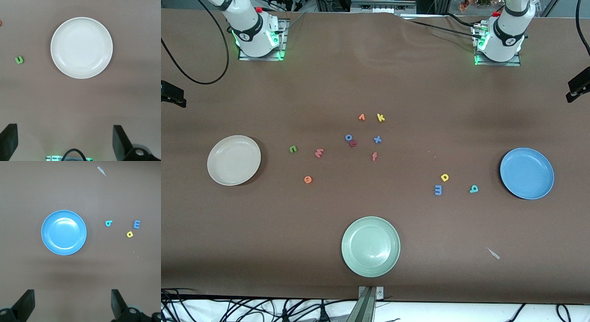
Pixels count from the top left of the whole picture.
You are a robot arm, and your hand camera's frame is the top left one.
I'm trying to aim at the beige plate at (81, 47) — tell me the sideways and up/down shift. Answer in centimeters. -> 3.0 cm right and 8.6 cm up
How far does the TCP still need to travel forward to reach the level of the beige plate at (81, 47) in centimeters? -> 38.5 cm
